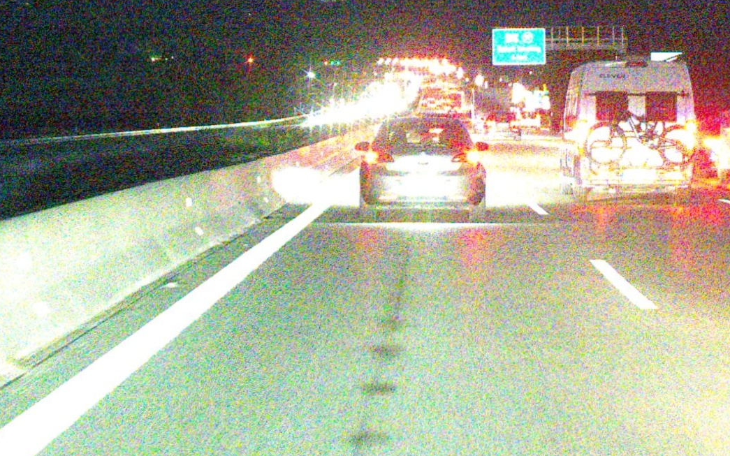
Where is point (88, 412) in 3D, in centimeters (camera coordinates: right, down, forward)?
(-140, 93, 1222)

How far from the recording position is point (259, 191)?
32569mm

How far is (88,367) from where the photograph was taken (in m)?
14.3

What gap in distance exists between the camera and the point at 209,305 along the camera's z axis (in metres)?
18.8

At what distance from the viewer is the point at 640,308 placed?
18704 mm

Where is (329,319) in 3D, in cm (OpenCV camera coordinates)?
(-26, 66, 1752)

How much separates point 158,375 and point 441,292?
6.45m

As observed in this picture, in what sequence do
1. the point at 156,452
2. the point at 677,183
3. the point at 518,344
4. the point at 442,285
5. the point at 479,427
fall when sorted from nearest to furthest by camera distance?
1. the point at 156,452
2. the point at 479,427
3. the point at 518,344
4. the point at 442,285
5. the point at 677,183

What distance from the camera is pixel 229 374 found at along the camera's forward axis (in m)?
13.9

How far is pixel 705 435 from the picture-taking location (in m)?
11.4

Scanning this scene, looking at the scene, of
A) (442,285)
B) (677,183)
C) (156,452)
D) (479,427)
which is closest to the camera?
(156,452)

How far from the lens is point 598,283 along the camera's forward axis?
21473 millimetres

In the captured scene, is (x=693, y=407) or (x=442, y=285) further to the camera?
(x=442, y=285)

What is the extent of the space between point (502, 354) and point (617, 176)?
958 inches

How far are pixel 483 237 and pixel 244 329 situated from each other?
12.3 meters

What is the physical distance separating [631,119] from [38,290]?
81.2 feet

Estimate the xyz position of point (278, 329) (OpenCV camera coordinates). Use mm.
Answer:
(-604, 704, 16780)

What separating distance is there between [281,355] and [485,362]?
4.26 ft

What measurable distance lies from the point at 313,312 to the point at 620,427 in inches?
265

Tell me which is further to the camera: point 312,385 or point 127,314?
point 127,314

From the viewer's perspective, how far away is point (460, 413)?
1229 cm

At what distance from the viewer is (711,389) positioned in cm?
1340

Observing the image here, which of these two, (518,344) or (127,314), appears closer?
(518,344)
